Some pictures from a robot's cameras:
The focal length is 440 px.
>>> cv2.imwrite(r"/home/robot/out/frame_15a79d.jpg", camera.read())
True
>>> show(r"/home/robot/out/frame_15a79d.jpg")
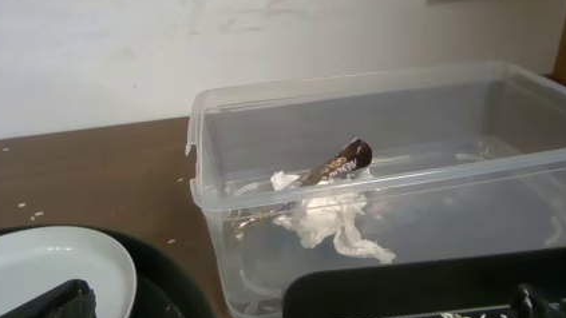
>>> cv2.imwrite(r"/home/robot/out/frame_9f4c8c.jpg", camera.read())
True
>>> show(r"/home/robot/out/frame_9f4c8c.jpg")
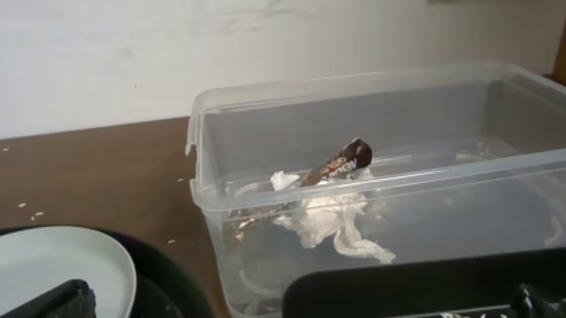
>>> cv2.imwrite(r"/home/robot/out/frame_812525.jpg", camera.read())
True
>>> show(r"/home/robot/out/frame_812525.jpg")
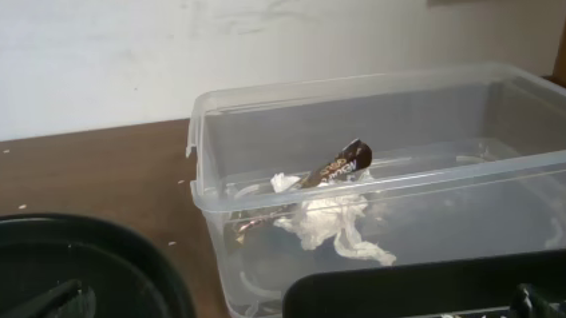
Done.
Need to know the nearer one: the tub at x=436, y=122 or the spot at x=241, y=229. The spot at x=241, y=229.
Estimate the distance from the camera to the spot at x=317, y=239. Roughly 12 inches from the viewpoint.
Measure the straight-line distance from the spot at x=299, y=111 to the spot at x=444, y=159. About 7 inches apart.
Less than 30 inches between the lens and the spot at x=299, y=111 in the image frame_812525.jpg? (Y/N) Y
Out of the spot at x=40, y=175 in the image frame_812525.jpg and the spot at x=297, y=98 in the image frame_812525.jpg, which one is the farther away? the spot at x=40, y=175 in the image frame_812525.jpg
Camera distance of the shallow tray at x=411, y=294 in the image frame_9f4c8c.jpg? About 12 inches from the camera.
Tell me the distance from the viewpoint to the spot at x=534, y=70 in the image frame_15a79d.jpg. Roughly 27 inches from the viewpoint.
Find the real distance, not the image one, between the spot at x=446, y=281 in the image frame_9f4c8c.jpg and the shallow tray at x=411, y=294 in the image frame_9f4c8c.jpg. approx 1 inch
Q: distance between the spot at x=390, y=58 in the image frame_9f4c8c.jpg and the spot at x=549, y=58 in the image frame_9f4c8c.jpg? 11 inches or so.
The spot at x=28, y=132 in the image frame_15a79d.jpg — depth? It's 24 inches away.
